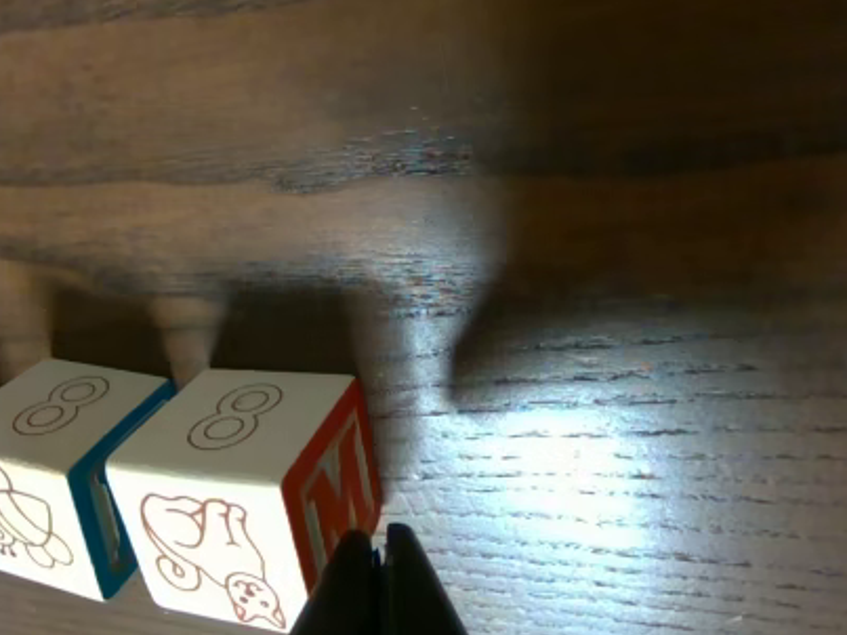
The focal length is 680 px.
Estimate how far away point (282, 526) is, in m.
0.093
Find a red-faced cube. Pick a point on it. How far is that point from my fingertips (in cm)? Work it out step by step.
Where the fingertips would meet: pixel (364, 584), depth ≈ 9.5 cm
Red-faced cube: pixel (242, 472), depth ≈ 9.3 cm
Forward = object depth - fingertip depth = 9.3 - 9.5 = -0.2 cm
Right of the fingertips ≈ -1.7 cm
Down from the fingertips ≈ -1.6 cm
Straight-line distance = √(forward² + right² + down²) = √((-0.2)² + (-1.7)² + (-1.6)²) = 2.3 cm
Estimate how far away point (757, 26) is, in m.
0.075
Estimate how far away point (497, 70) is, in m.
0.086
